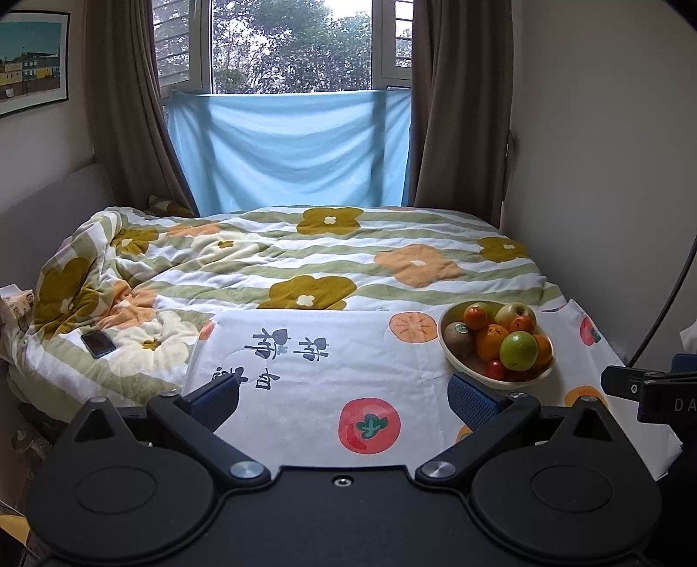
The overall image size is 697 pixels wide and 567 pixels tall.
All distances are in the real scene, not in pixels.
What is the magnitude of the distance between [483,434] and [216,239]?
1.260 metres

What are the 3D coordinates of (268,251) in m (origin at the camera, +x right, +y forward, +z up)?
(-0.272, 1.160, 0.185)

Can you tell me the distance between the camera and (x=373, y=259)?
3.568ft

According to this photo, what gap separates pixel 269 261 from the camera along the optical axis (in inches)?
43.69

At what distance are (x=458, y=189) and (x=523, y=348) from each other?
4.576 ft

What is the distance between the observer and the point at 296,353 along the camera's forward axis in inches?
18.88

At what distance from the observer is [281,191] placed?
5.502 ft

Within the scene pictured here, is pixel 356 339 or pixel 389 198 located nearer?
pixel 356 339

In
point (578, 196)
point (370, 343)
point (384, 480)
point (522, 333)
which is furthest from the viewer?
point (578, 196)

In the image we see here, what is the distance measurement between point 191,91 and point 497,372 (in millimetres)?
1826

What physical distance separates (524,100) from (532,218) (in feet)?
1.907

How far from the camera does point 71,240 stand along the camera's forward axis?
2.606 feet

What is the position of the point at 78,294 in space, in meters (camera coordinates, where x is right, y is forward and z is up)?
(-0.858, 0.794, 0.026)

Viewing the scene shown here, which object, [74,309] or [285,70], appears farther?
[285,70]

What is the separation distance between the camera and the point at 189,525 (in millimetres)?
42

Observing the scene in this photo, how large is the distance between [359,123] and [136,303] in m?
1.344

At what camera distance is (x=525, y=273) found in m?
0.974

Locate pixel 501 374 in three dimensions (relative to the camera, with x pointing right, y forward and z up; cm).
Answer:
(21.6, 39.8, -9.9)

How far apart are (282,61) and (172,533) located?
1.808 m

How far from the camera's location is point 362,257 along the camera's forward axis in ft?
3.595

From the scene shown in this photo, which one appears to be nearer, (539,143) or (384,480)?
(384,480)

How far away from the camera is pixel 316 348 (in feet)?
1.606

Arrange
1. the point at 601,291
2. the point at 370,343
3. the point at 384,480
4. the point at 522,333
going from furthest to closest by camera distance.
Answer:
1. the point at 601,291
2. the point at 370,343
3. the point at 522,333
4. the point at 384,480
